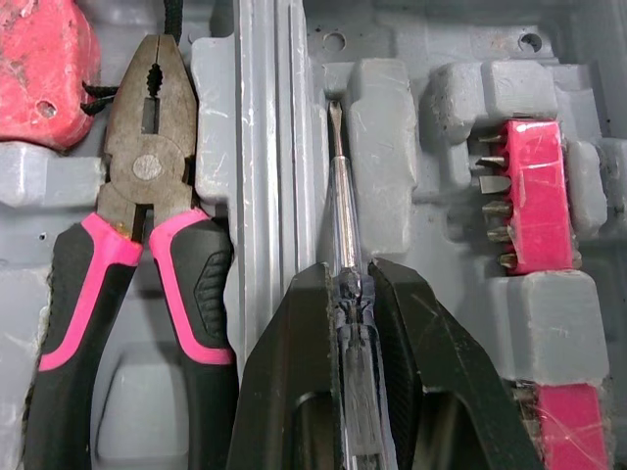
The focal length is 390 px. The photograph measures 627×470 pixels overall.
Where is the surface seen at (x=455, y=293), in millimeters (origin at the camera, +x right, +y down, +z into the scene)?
(42, 17, 114)

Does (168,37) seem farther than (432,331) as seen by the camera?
Yes

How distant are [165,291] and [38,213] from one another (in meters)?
0.048

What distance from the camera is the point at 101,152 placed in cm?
11.8

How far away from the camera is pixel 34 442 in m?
0.093

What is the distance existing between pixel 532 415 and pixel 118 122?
0.470ft

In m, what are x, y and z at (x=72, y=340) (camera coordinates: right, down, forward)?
(-0.063, 0.027, 0.098)

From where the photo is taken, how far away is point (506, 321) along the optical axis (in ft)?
0.354

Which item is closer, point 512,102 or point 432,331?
point 432,331

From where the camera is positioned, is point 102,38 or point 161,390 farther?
point 102,38

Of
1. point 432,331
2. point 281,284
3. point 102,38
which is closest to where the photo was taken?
point 432,331

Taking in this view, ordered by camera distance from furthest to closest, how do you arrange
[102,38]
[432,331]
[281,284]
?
[102,38]
[281,284]
[432,331]

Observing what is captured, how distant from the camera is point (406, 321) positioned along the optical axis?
0.236 ft

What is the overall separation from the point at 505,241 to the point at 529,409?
0.047m

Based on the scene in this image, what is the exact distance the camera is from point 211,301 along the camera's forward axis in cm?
10.3

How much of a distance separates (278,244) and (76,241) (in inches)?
2.12

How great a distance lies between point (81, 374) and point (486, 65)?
0.144 m

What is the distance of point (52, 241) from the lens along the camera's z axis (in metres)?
0.111

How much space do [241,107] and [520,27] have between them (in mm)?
101

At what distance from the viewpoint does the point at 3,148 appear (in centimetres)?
10.9

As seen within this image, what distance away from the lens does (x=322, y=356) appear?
0.065m

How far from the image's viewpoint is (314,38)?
0.420 ft

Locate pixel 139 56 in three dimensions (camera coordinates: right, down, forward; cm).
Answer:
(-5.3, -5.5, 11.5)
